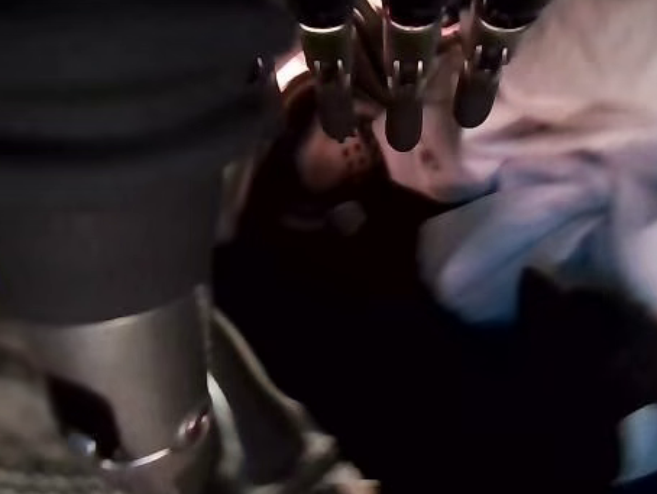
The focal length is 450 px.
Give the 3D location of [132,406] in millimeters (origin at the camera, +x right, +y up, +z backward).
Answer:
(-35, -29, -85)

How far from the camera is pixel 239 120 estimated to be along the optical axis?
0.206ft

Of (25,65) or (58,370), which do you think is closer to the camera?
(25,65)

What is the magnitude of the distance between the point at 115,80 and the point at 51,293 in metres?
0.034

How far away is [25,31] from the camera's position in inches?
1.74

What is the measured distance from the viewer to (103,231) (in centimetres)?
6.2

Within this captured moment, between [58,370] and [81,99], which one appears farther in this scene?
[58,370]

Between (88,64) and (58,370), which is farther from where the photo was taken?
(58,370)

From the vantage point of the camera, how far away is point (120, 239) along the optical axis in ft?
0.210

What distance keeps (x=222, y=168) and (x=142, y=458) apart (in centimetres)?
6.6

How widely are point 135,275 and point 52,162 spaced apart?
2.1 cm

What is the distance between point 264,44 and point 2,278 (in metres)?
0.048

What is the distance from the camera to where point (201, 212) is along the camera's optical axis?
0.229 ft

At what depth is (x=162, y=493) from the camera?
10.5 centimetres

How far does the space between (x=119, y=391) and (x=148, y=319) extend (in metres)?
0.017

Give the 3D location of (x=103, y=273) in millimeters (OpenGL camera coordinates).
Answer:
(-32, -4, -66)

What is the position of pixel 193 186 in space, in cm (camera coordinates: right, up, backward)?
(-1.9, 0.8, -6.4)

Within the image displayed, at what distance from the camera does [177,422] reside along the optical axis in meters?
0.094

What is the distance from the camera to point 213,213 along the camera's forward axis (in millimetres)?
73

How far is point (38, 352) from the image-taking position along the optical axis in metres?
0.079

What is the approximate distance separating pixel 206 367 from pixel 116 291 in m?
0.032
